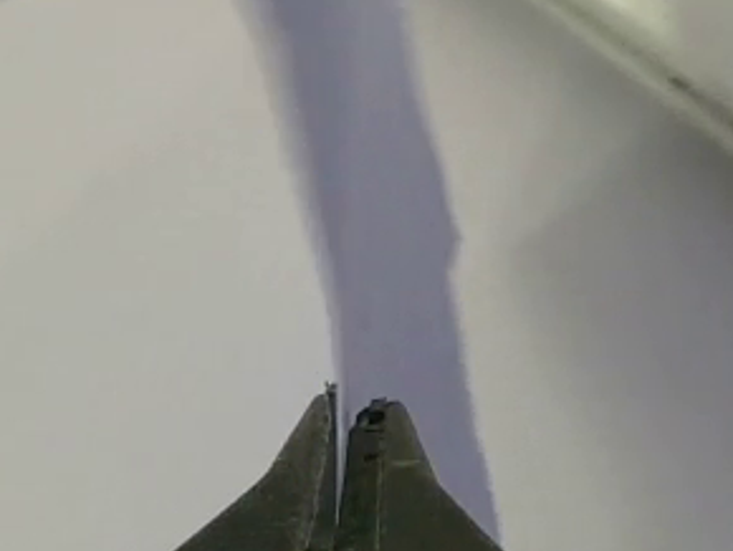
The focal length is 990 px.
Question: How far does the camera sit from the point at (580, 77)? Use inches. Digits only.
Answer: 20.8

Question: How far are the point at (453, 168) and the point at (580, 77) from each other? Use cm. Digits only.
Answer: 10.0

